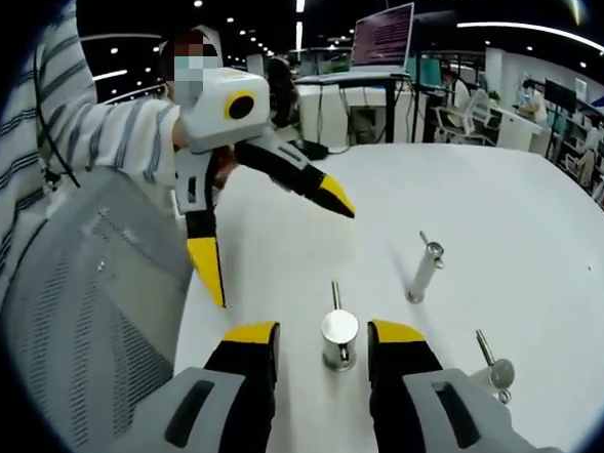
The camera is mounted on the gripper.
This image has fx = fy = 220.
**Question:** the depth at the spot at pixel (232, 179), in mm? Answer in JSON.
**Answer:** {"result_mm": 402}

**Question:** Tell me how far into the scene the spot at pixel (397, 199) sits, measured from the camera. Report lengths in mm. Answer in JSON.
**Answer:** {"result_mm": 291}

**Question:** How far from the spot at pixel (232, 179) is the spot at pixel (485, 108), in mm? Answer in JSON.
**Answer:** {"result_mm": 3756}

